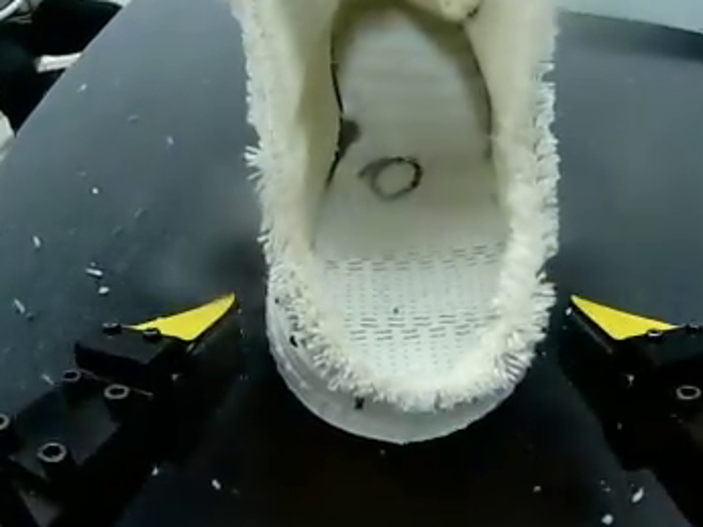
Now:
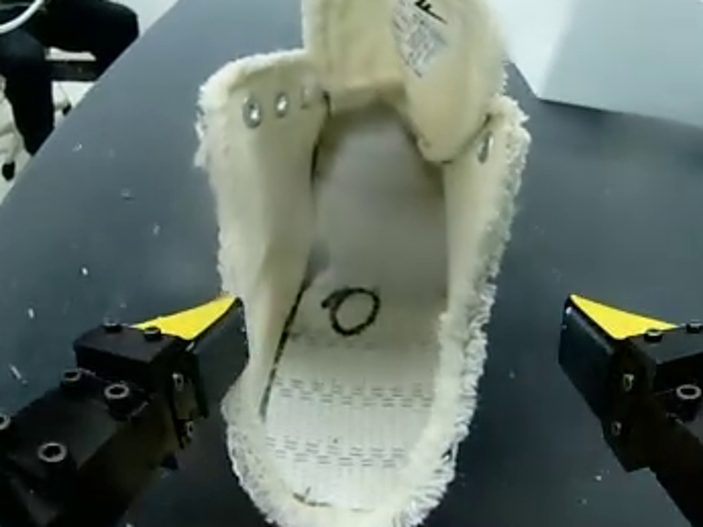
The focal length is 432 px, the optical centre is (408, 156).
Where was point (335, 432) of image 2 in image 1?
[393, 302]
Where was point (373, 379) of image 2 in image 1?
[428, 241]
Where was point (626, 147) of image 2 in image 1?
[635, 46]
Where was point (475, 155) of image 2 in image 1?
out of view
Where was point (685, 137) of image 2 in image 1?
[690, 40]
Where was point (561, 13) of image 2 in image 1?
out of view
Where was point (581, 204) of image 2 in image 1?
[603, 89]
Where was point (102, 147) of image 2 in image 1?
[108, 84]
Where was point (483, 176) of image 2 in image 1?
out of view
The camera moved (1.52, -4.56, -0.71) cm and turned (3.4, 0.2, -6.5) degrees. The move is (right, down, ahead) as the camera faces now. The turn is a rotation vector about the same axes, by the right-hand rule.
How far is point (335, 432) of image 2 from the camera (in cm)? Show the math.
In image 1: (393, 302)
Lens distortion: too large to triangulate
Estimated depth ≈ 12.3 cm
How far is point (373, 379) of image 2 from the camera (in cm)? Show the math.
In image 1: (428, 241)
Lens distortion: too large to triangulate
Estimated depth ≈ 14.3 cm
